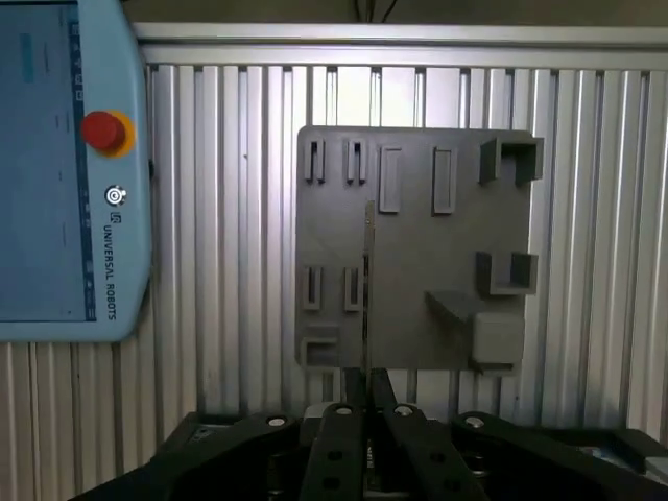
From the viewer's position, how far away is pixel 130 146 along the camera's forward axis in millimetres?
330

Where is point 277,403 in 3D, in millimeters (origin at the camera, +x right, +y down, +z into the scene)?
(-53, 139, 385)

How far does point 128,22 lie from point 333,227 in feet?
0.78

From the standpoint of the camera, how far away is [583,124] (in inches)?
14.46

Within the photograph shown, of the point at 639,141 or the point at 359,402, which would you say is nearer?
the point at 359,402

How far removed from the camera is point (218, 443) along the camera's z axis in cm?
9.0

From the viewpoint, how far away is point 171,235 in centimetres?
37.6

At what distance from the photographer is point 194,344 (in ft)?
1.25

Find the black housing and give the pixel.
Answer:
(344, 450)

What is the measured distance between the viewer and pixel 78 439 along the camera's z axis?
390 mm

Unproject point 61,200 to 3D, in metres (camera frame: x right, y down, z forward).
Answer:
(-0.227, -0.045, 0.340)

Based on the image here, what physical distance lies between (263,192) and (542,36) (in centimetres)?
28.4

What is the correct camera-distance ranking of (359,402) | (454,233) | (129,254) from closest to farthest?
(359,402) → (129,254) → (454,233)

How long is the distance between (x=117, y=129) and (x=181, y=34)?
114mm

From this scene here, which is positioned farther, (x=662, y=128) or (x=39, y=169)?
(x=662, y=128)

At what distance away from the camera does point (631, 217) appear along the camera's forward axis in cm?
37.2

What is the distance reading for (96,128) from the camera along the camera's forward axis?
0.31 metres

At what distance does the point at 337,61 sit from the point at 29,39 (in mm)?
252
